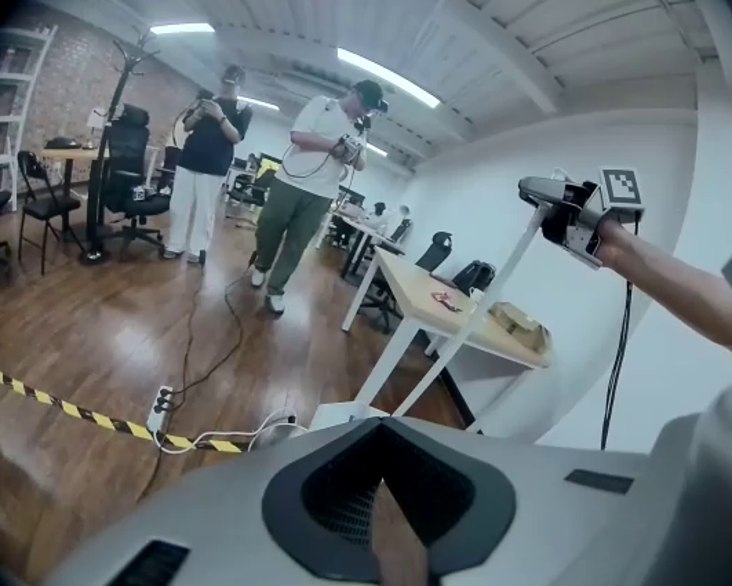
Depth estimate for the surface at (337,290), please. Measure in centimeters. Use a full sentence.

From the viewpoint of this photo, the surface at (337,290) is 247.3cm away.

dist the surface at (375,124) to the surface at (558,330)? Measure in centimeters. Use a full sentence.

The estimated distance from the surface at (558,330) to the surface at (375,124) is 504.2cm.

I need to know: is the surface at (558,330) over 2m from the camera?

no

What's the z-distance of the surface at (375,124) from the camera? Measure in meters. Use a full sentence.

The surface at (375,124) sits 3.936m from the camera.

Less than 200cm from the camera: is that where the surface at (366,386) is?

yes

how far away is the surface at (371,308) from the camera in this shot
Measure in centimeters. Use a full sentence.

The z-distance from the camera to the surface at (371,308) is 245.9cm.

